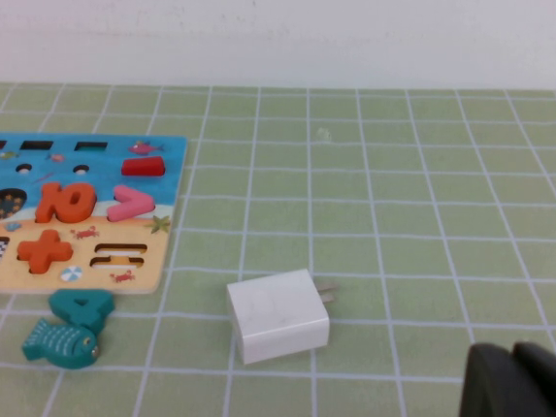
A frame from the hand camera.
Q: What distance separates the white charger plug @ <278, 316> from the camera? Answer in a sentence.
A: I'd say 34.0 cm.
Q: Pixel <430, 412> is how far from the camera? Tell me briefly.
A: Close to 33.2 cm.
Q: how far the white charger plug @ <278, 316> from pixel <547, 138>
Tell me briefly.
A: Best guess: 34.1 cm.
Q: So how much further back is pixel <547, 138> than pixel <211, 399>, then? Answer in a sentence.
A: Pixel <547, 138> is 21.1 cm farther back.
Q: What's the z-distance of pixel <215, 319> from the camera? Tell me briefly.
A: 37.3 cm or so.
